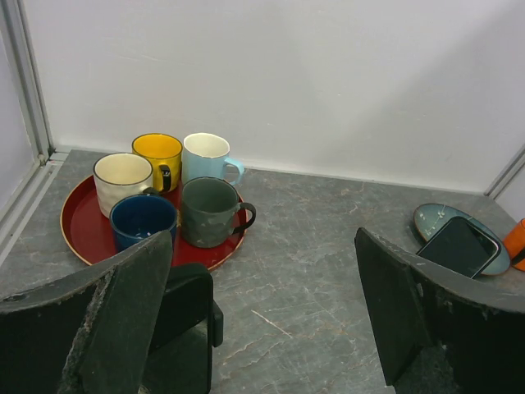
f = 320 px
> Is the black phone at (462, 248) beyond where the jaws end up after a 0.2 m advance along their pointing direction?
No
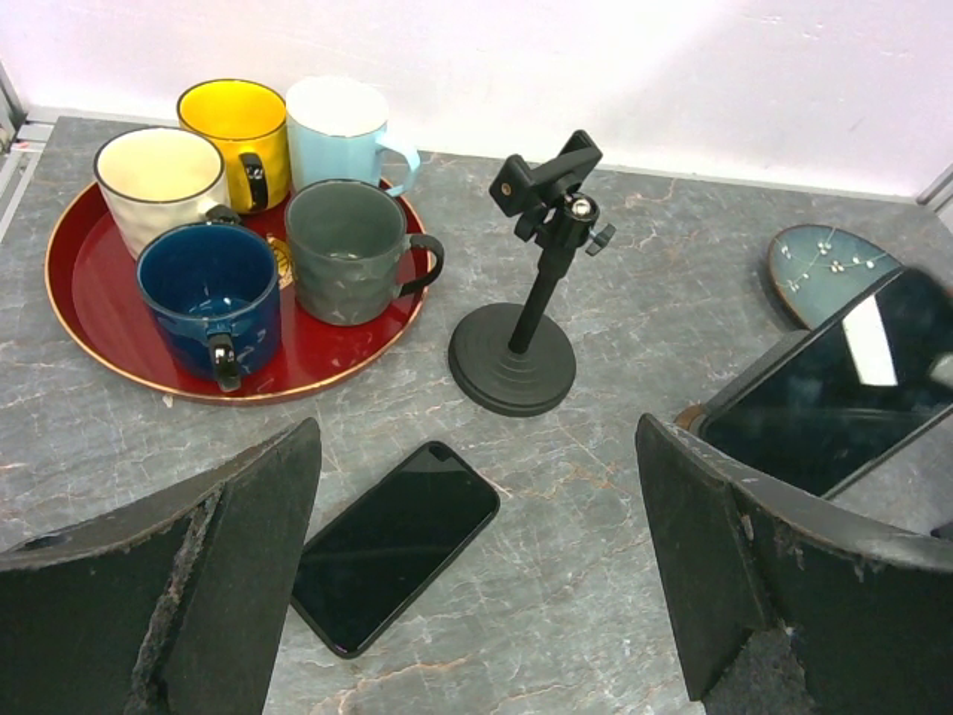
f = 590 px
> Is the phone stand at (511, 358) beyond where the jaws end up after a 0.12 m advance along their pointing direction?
Yes
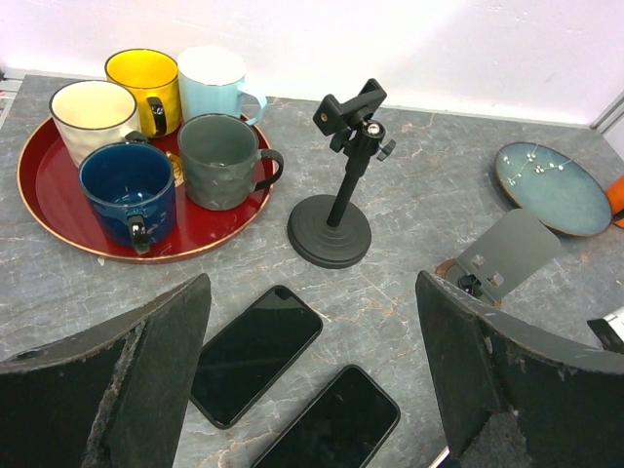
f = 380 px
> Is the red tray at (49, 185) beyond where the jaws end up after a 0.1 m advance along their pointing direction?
Yes
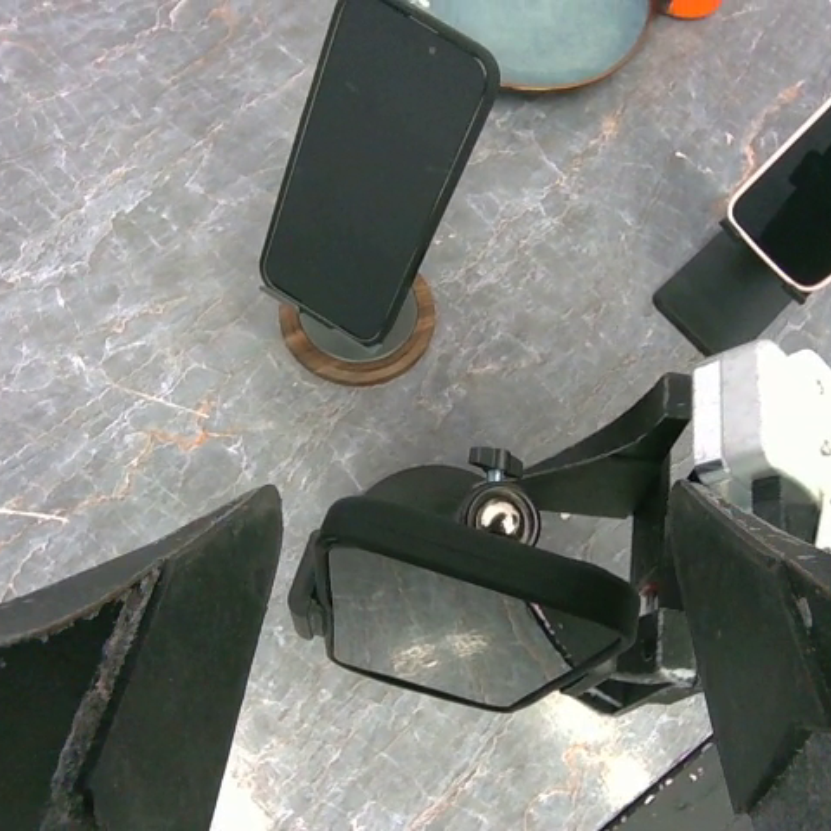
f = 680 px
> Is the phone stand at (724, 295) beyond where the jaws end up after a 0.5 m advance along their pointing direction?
No
